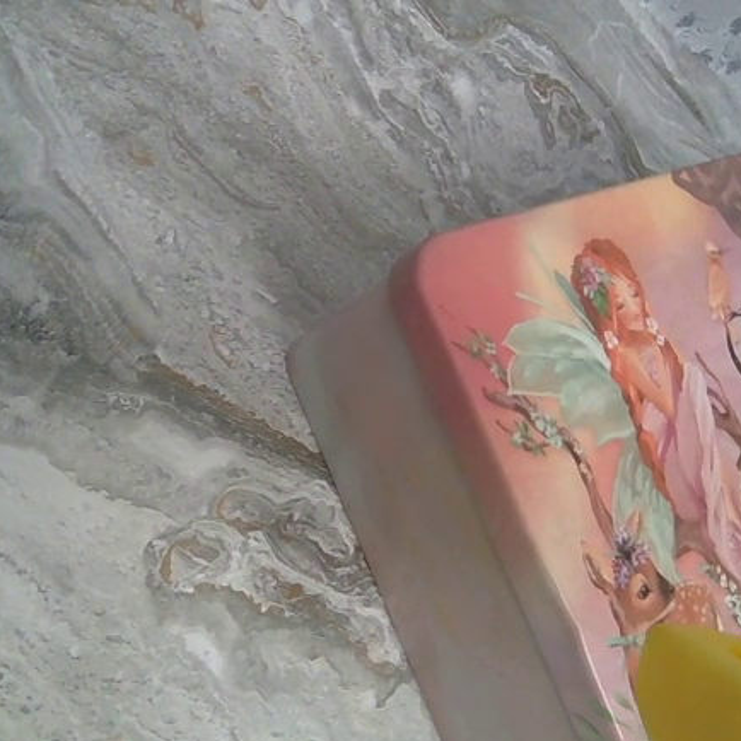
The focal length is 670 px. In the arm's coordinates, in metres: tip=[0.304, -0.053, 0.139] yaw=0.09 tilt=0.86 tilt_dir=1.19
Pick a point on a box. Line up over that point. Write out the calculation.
Box: at (569, 419)
Spot straight below the gripper: (109, 637)
Offset right in the picture: about 0.104 m
Offset up in the picture: about 0.059 m
Picture right, in the arm's axes = (cos(yaw), sin(yaw)) = (cos(0.09), sin(0.09)) = (0.996, 0.090)
Picture up, in the arm's axes = (-sin(yaw), cos(yaw)) = (-0.090, 0.996)
Move = offset right * picture right + offset up * picture up = 0.104 * (0.996, 0.090) + 0.059 * (-0.090, 0.996) = (0.098, 0.068) m
Goal = tip + move = (0.304, -0.053) + (0.098, 0.068) = (0.402, 0.015) m
Length of the move = sqrt(0.098^2 + 0.068^2) = 0.119 m
Lined up already (within 0.02 m)? 0.119 >= 0.02, so no
